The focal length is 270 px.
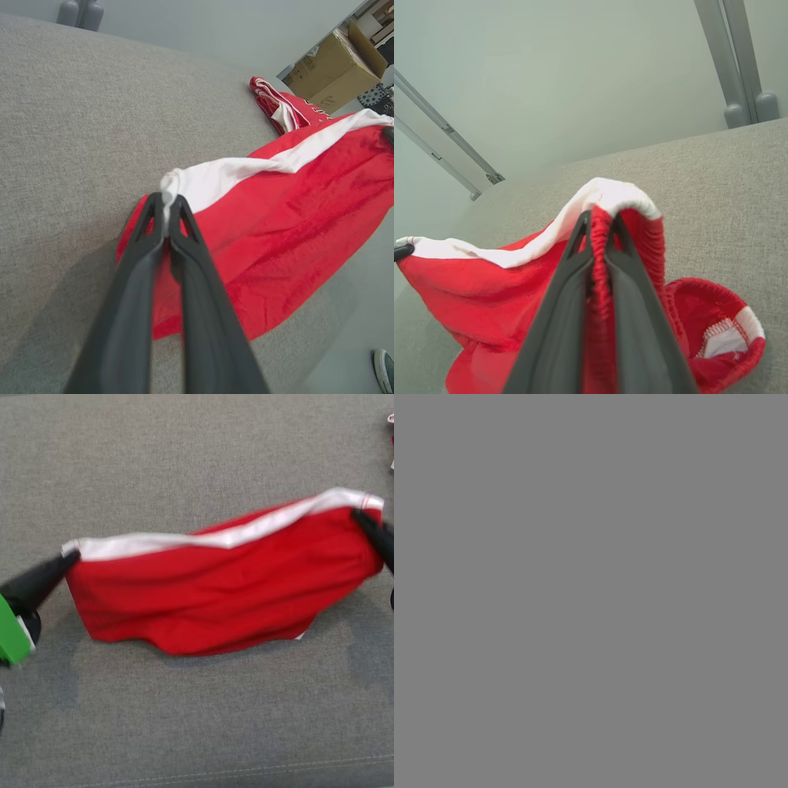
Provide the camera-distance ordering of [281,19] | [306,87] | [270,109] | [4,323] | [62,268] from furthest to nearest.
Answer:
1. [306,87]
2. [281,19]
3. [270,109]
4. [62,268]
5. [4,323]

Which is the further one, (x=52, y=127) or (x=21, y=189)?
(x=52, y=127)

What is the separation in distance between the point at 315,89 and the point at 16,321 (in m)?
1.19

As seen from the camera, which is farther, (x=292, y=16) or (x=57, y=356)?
(x=292, y=16)

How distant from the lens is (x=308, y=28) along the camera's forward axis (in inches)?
35.27

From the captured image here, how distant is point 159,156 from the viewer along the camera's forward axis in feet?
0.85

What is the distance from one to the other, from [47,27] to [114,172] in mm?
173

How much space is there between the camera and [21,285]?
147 millimetres

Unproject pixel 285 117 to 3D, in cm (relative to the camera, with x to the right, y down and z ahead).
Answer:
(13.1, -11.9, 41.6)

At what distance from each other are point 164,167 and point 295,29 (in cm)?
86.7

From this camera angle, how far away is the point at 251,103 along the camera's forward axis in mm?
438

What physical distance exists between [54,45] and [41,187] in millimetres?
162

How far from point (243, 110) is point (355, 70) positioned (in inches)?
33.96

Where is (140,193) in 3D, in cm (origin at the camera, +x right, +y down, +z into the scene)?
(-4.8, -0.2, 22.8)

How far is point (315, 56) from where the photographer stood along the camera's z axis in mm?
1067

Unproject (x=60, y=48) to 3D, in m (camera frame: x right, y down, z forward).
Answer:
(-0.136, -0.150, 0.245)

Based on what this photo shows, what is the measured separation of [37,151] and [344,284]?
426 mm

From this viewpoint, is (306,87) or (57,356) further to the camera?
(306,87)

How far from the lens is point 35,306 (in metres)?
0.15

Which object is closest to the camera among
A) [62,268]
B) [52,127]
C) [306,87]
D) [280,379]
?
[62,268]

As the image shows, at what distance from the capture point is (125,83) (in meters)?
0.28

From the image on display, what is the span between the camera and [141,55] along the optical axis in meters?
0.32

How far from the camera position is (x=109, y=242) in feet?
0.64
